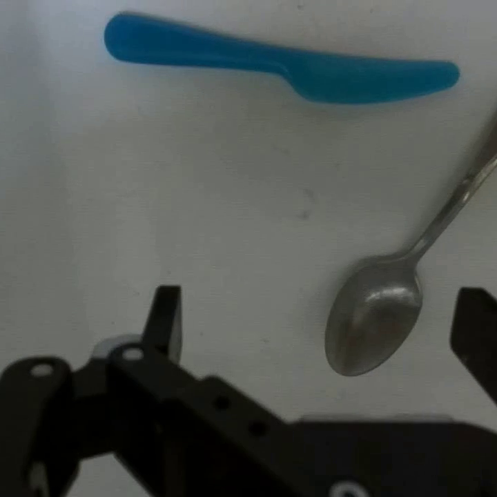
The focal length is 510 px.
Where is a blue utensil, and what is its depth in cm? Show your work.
Pixel: (333, 78)
Edges: (104, 39), (440, 90)
Size in pixels = √((440 - 104)² + (90 - 39)²) = 340 px
True size ≈ 16.6 cm
Distance from the camera = focal length × true size / size in pixels = 510 × 16.6 / 340 = 24.9 cm
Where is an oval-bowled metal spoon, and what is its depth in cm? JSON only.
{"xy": [376, 308], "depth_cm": 26.6}
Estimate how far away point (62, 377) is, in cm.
10.5
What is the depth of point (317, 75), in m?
0.244
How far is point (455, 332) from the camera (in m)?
0.160
